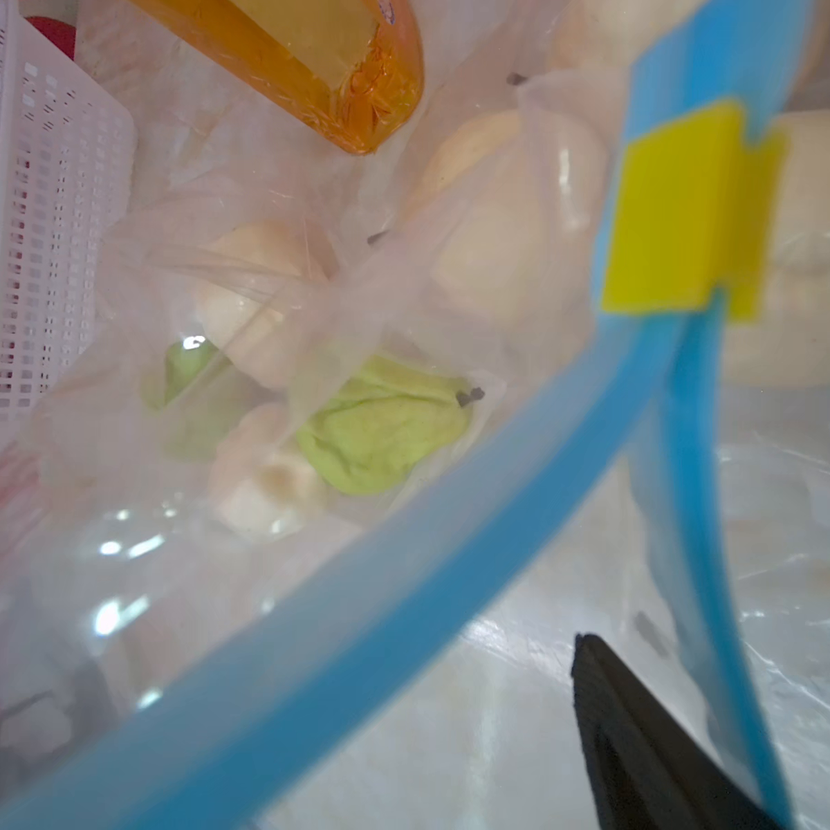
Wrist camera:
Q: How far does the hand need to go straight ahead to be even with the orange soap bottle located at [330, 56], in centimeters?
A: About 19.9 centimeters
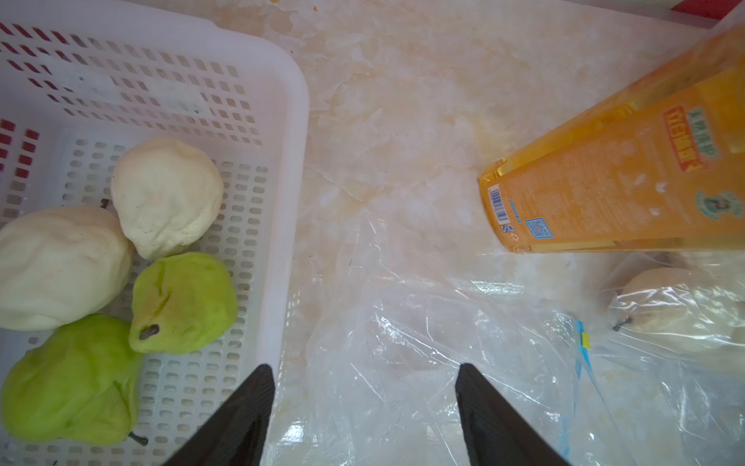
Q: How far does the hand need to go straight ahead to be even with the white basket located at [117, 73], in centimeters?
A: About 14.6 centimeters
